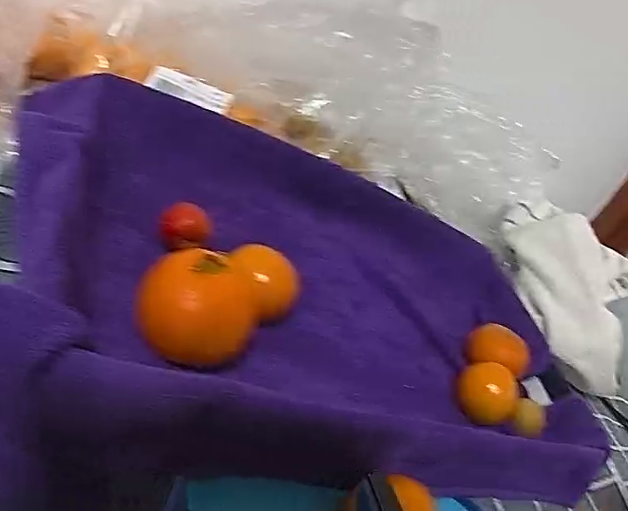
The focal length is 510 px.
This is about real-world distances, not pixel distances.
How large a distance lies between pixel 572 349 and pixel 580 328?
0.02 metres

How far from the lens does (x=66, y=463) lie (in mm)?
105

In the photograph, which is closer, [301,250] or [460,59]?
[301,250]

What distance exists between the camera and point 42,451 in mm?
102

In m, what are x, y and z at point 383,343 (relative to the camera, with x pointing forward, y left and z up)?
(0.267, -0.037, -0.045)

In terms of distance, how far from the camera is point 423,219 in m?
0.38

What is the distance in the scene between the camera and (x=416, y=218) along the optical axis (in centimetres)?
37.4

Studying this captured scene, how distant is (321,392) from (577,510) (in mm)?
206

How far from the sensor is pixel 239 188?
0.30 metres

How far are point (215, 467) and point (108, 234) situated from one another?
11.2cm

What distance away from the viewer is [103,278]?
0.18 meters

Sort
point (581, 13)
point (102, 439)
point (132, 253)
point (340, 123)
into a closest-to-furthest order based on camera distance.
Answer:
point (102, 439)
point (132, 253)
point (340, 123)
point (581, 13)

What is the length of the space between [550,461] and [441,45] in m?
0.39

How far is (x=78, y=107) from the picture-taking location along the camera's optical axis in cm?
21.4

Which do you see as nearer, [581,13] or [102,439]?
[102,439]

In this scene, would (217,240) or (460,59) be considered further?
(460,59)

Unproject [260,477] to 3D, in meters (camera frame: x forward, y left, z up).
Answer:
(0.154, 0.017, -0.071)

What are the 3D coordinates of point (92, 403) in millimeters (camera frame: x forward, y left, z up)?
(107, 52, -33)

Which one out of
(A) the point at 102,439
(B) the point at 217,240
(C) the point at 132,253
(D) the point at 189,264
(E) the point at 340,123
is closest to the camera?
(A) the point at 102,439

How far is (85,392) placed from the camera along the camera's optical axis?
10.7 cm

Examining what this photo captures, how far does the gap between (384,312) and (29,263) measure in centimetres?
20.6

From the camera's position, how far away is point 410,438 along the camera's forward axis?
0.556 feet

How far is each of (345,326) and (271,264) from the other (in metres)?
0.07
